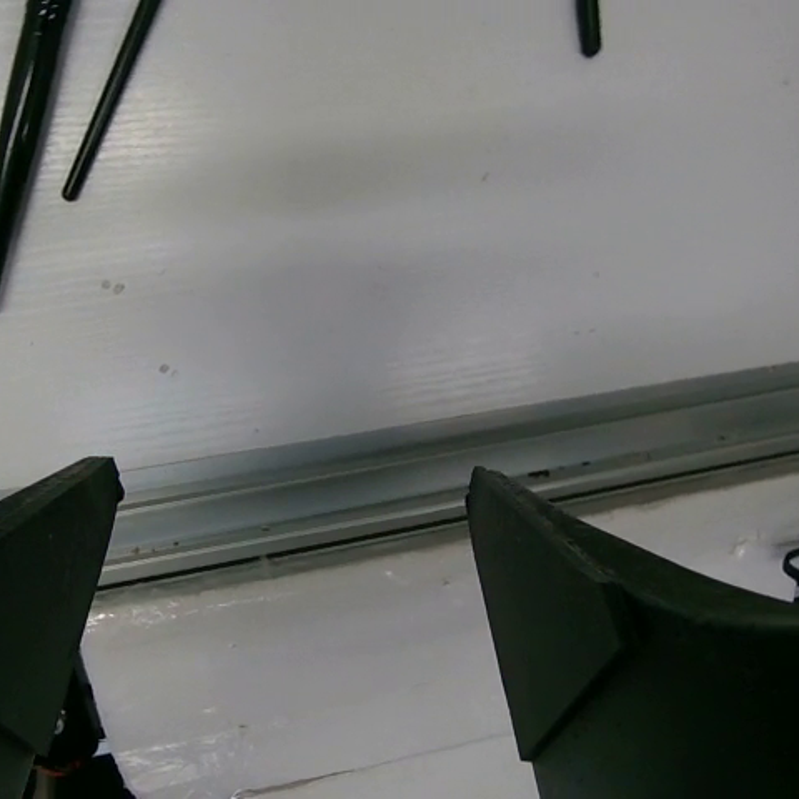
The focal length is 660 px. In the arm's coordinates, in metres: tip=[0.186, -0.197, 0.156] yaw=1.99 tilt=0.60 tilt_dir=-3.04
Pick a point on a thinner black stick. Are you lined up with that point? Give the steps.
Thinner black stick: pixel (132, 49)
Going straight down, the gripper lands at: (232, 341)
Offset right in the picture ≈ -0.034 m
Offset up in the picture ≈ 0.113 m
Picture right, in the arm's axes = (cos(yaw), sin(yaw)) = (cos(1.99), sin(1.99)) = (-0.407, 0.913)
Picture up, in the arm's axes = (-sin(yaw), cos(yaw)) = (-0.913, -0.407)
Move = offset right * picture right + offset up * picture up = -0.034 * (-0.407, 0.913) + 0.113 * (-0.913, -0.407) = (-0.089, -0.077) m
New position = tip + move = (0.186, -0.197) + (-0.089, -0.077) = (0.097, -0.274) m
Length of the move = sqrt((-0.089)^2 + (-0.077)^2) = 0.118 m
Lined up (within 0.02 m)? 0.118 >= 0.02, so no
